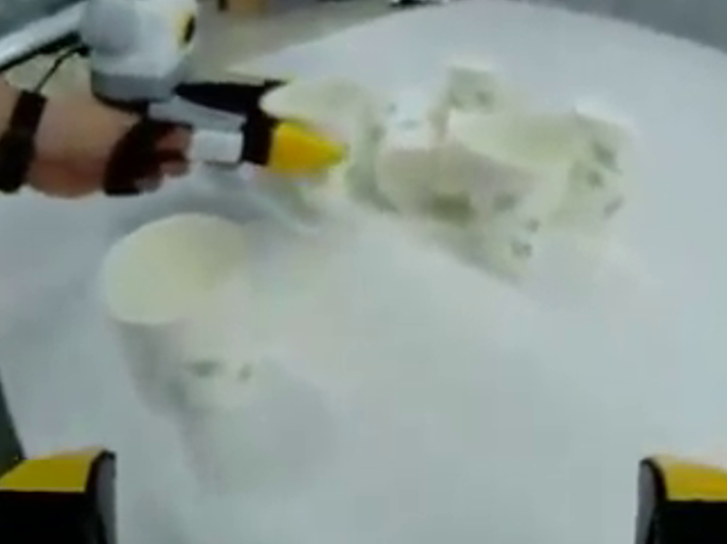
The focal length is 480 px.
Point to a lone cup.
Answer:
(183,292)

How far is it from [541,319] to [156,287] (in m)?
0.202

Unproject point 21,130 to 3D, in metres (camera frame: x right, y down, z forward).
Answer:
(-0.220, -0.087, 0.244)

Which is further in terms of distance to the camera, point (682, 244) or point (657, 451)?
point (682, 244)

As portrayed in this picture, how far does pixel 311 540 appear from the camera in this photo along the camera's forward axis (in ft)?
0.591

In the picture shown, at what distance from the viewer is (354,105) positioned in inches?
12.65

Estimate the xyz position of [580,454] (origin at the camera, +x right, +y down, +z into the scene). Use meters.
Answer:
(0.099, 0.085, 0.196)

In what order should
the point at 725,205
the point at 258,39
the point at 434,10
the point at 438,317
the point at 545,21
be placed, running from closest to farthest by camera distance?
the point at 438,317, the point at 725,205, the point at 545,21, the point at 434,10, the point at 258,39

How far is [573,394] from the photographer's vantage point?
22.1 cm

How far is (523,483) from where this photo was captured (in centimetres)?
19.0

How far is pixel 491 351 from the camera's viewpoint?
0.248m

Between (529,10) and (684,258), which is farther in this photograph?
(529,10)

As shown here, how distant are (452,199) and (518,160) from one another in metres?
0.093

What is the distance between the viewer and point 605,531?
0.166 meters

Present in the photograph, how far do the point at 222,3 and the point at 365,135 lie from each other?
549.3 centimetres

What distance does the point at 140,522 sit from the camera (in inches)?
7.30

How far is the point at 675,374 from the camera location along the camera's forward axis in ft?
0.718

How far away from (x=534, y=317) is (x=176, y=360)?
19.0 centimetres
